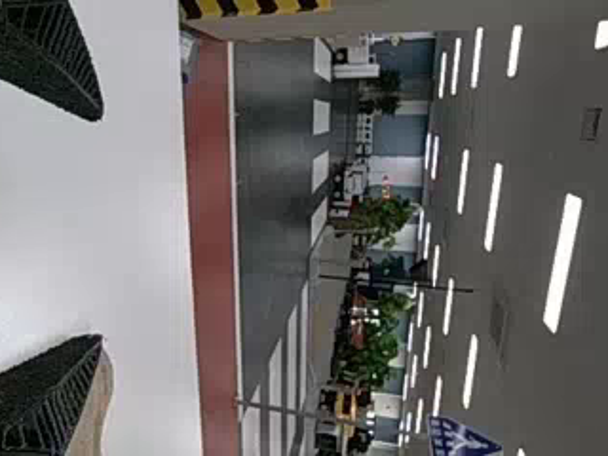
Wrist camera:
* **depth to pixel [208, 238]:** 9.4 feet
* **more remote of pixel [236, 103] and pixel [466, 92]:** pixel [466, 92]
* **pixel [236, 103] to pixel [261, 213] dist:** 3.9 feet
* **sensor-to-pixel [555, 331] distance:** 12.8 feet
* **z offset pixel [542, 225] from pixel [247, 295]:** 2.2 feet
